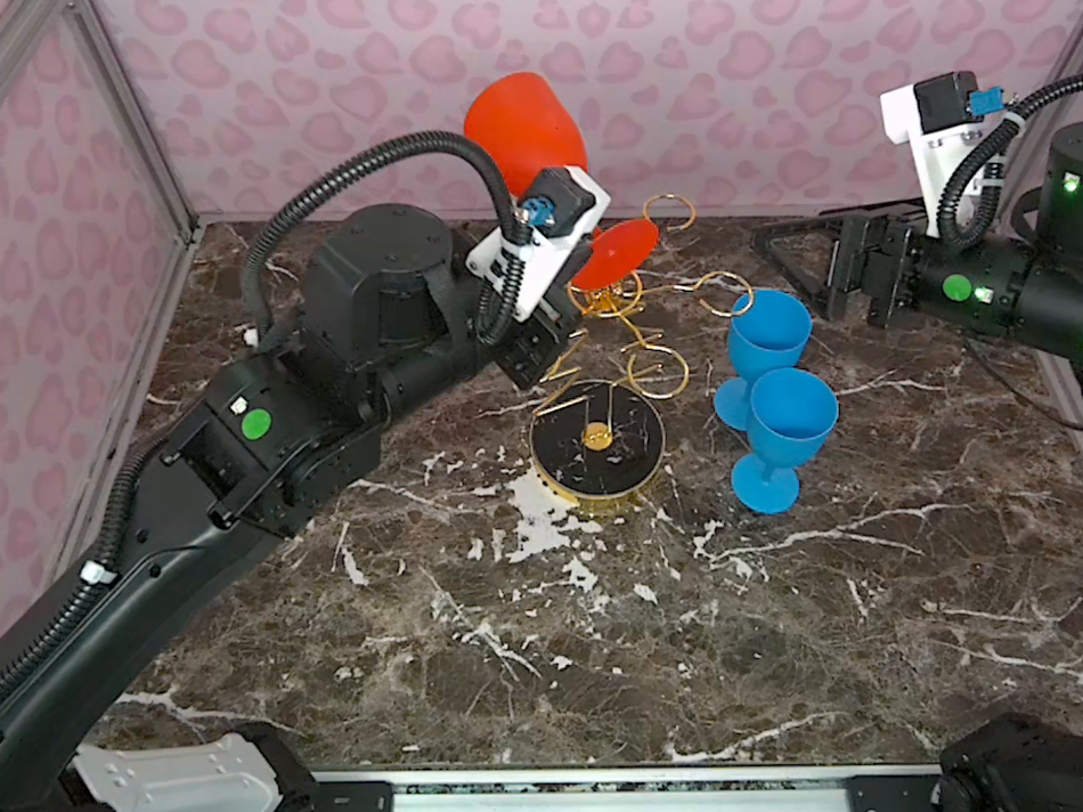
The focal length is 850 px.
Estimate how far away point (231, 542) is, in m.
0.41
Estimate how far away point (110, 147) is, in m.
1.09
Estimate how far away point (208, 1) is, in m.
1.01
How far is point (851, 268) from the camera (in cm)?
48.8
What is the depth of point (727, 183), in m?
1.24
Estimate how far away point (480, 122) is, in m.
0.69
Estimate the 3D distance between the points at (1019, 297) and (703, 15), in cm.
66.1
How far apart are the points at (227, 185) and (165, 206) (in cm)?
8.9
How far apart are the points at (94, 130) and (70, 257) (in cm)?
16.4
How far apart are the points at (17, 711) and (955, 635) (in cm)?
82.1
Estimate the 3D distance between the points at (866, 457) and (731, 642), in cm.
27.8
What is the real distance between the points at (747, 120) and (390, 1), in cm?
49.1
